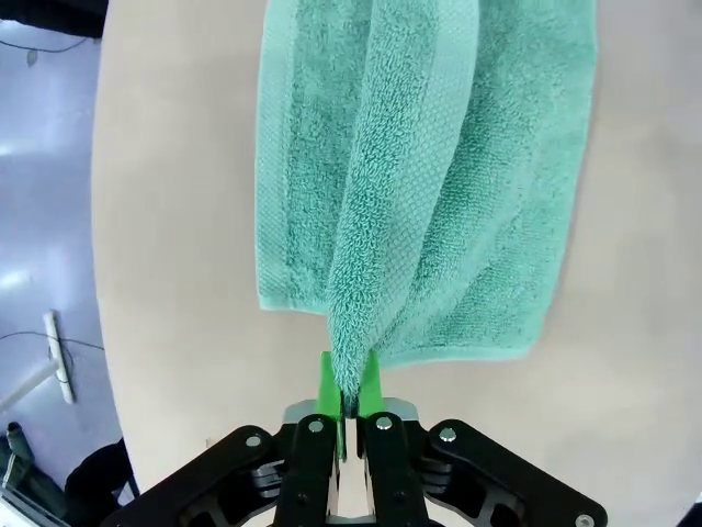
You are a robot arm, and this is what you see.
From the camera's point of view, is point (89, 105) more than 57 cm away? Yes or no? yes
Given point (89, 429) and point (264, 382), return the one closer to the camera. point (264, 382)
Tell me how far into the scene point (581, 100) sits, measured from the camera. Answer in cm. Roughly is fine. 17 cm
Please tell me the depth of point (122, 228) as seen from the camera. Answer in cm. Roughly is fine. 24 cm
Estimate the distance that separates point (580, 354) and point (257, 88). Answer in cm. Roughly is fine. 25 cm
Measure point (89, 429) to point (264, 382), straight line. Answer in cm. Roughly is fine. 204 cm
